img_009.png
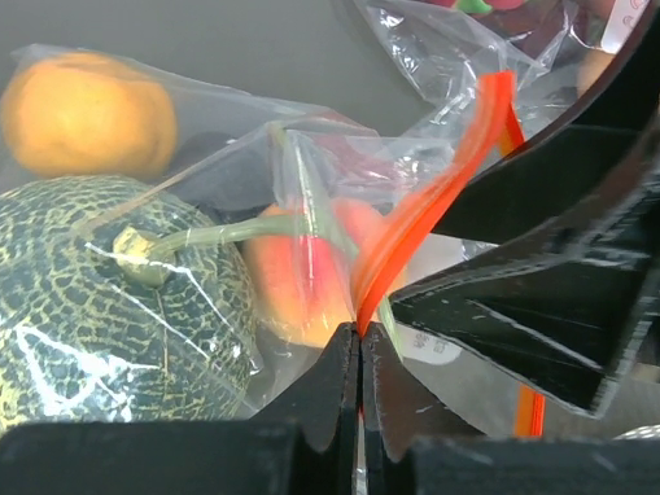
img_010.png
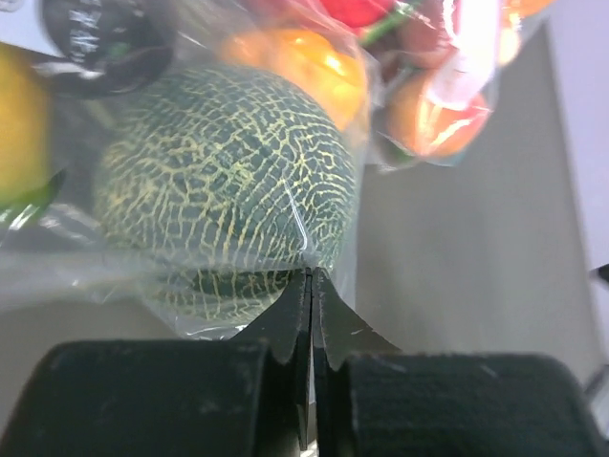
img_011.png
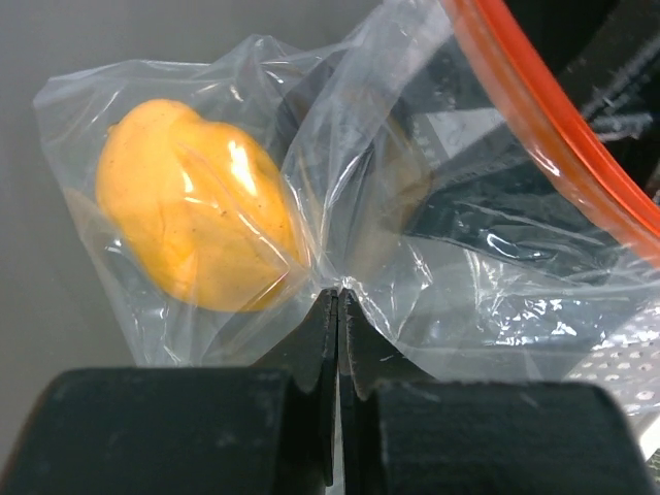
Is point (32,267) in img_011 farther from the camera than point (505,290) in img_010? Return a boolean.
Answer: False
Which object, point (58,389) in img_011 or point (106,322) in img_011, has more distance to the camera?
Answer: Point (106,322) in img_011
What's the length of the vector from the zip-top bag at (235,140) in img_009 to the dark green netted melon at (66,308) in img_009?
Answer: 16cm
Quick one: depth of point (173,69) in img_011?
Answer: 19cm
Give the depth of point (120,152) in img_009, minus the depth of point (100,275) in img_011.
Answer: 5cm
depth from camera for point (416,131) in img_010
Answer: 30cm
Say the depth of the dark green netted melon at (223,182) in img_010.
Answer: 13cm
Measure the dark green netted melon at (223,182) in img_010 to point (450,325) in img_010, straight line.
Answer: 32cm
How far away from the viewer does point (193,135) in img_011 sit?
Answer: 15cm
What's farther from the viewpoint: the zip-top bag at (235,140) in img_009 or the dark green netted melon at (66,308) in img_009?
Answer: The zip-top bag
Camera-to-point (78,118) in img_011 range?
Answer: 18cm
